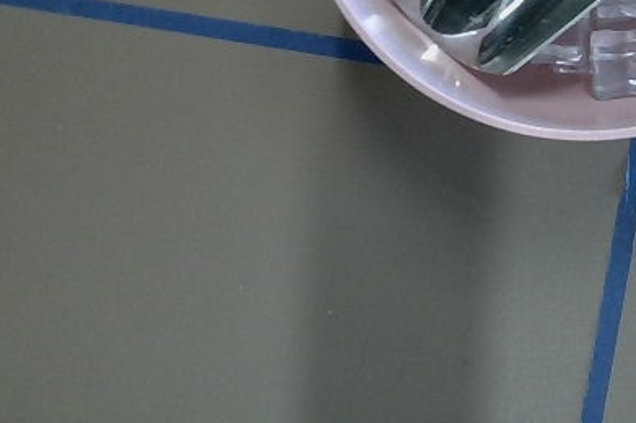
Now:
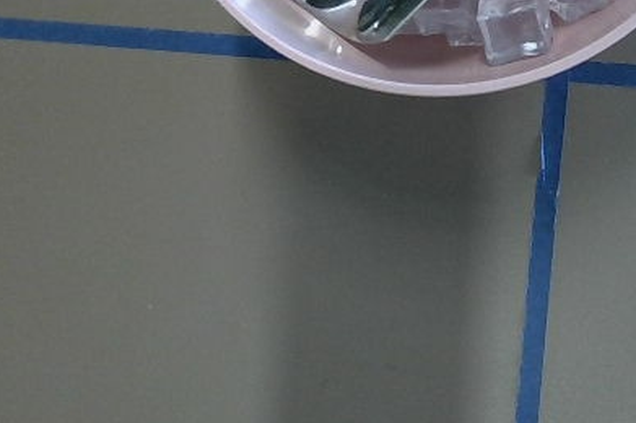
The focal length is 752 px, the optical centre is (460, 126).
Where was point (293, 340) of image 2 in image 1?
[376, 330]
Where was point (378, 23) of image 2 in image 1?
[497, 57]
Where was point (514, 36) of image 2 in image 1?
[621, 72]
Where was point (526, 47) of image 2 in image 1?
[631, 85]
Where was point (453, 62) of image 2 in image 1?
[557, 91]
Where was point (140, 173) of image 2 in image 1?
[239, 161]
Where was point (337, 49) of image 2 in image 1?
[456, 75]
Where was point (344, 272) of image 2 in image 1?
[428, 270]
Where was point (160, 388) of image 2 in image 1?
[247, 363]
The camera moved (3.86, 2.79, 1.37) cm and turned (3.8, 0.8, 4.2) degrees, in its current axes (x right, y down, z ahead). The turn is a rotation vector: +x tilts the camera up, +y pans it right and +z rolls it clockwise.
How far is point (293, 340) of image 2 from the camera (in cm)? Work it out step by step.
Same point in image 1: (376, 330)
Lens distortion: small
With the camera's turn undone = (376, 330) rotated by (-3.8, -0.8, -4.2) degrees = (381, 391)
Parallax in x = 381 − 293 = 88 px
Pixels from centre = 381 − 460 = -79 px
Depth = (focal length × move right − pixels from centre × move ahead) / parallax = (752 × 3.86 − (-79) × 1.37) / 88 = (2902.72 − (-108.23)) / 88 = 3010.95 / 88 = 34.2 cm
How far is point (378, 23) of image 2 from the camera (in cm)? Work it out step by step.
Same point in image 1: (497, 57)
Lens distortion: small
With the camera's turn undone = (497, 57) rotated by (-3.8, -0.8, -4.2) degrees = (483, 105)
Parallax in x = 483 − 378 = 105 px
Pixels from centre = 483 − 460 = 23 px
Depth = (focal length × move right − pixels from centre × move ahead) / parallax = (752 × 3.86 − 23 × 1.37) / 105 = (2902.72 − 31.51) / 105 = 2871.21 / 105 = 27.3 cm
